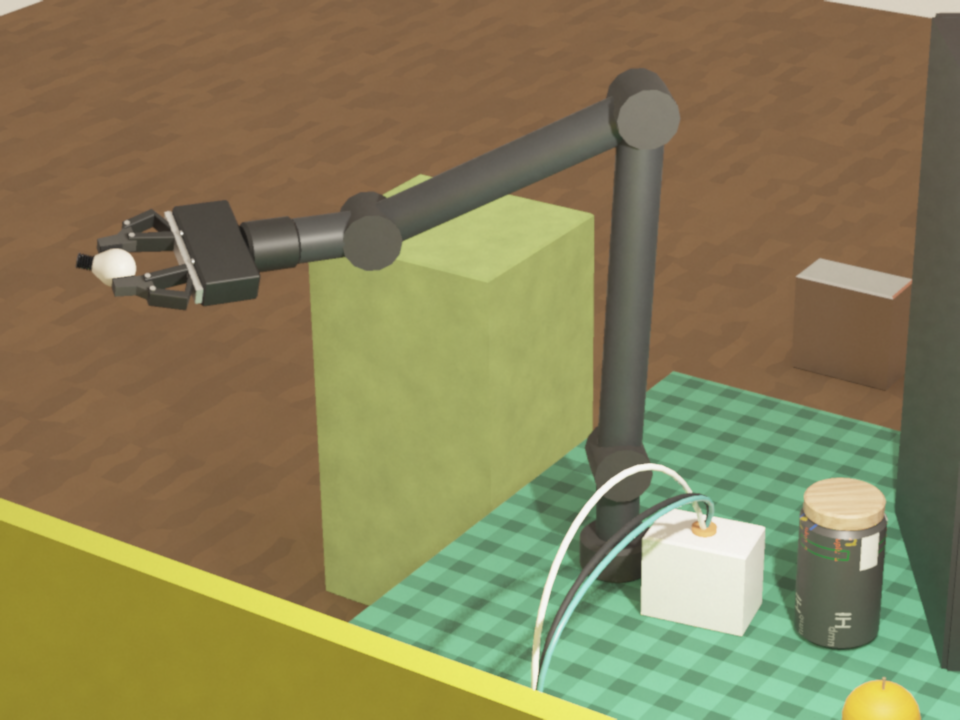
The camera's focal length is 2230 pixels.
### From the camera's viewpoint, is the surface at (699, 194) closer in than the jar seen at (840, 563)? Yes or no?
No

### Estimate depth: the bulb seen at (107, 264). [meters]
1.83

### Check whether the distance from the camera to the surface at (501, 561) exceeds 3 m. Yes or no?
No

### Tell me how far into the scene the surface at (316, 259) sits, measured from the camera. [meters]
1.90

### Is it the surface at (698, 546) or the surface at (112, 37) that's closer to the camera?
surface at (698, 546)

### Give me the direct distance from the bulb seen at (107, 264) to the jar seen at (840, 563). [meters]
0.66

